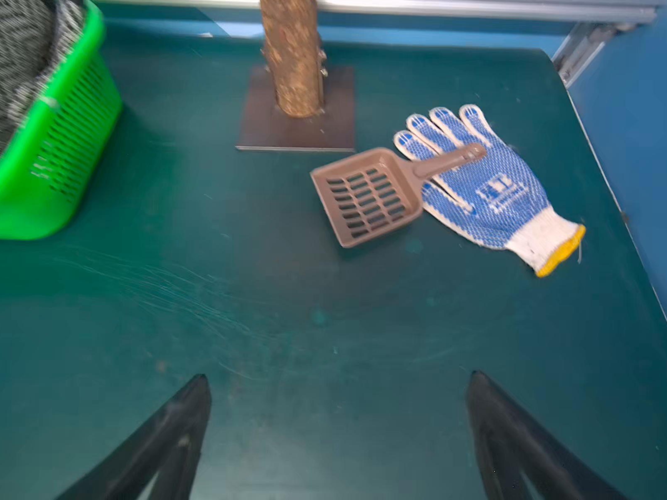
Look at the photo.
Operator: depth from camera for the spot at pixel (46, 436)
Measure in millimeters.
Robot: Roughly 230 mm.
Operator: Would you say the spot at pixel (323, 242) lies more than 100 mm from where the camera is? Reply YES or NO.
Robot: YES.
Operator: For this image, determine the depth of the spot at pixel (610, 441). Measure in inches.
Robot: Roughly 9.6 in.
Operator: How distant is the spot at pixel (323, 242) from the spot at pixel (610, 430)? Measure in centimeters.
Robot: Roughly 29.5 cm.
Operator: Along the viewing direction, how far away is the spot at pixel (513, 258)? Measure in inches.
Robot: Roughly 11.9 in.
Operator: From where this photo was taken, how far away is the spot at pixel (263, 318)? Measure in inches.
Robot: Roughly 10.6 in.
